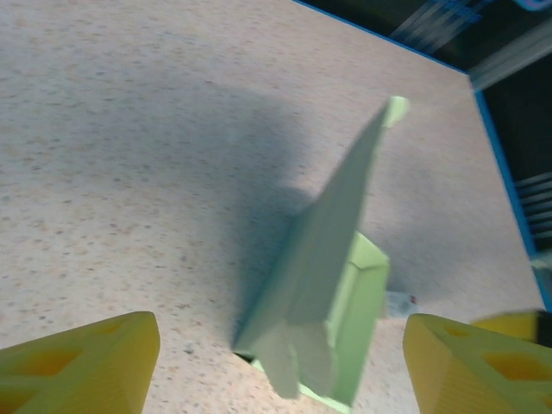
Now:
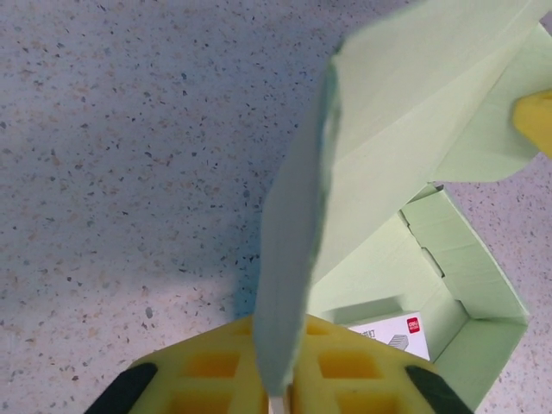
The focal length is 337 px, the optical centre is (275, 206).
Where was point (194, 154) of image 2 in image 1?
[148, 227]
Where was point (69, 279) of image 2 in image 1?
[42, 317]
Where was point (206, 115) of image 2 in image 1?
[160, 197]
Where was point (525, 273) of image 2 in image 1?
[387, 326]
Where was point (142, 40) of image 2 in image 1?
[118, 138]
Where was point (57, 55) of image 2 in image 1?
[52, 147]
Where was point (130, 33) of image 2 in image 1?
[110, 132]
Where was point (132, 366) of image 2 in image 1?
on the gripper
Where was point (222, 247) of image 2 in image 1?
[161, 298]
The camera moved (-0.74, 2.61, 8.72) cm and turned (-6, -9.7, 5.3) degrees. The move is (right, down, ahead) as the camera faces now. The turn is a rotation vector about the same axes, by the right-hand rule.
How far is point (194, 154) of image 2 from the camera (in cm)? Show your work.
Same point in image 1: (148, 227)
Lens distortion: small
With the camera's turn undone = (148, 227) rotated by (6, 9.7, -5.3) degrees = (211, 200)
Parallax in y = 200 - 154 = 46 px
Pixels from centre = 200 - 206 = -6 px
Depth = (focal length * move down - pixels from centre * move ahead) / parallax = (337 * 2.61 - (-6) * 8.72) / 46 = (879.57 - (-52.32)) / 46 = 931.89 / 46 = 20.3 cm
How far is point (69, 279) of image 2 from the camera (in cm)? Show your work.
Same point in image 1: (42, 317)
Lens distortion: small
With the camera's turn undone = (42, 317) rotated by (6, 9.7, -5.3) degrees = (131, 287)
Parallax in x = 131 - 69 = 62 px
Pixels from centre = 131 - 275 = -144 px
Depth = (focal length * move right - pixels from centre * move ahead) / parallax = (337 * (-0.74) - (-144) * 8.72) / 62 = (-249.38 - (-1255.68)) / 62 = 1006.3 / 62 = 16.2 cm
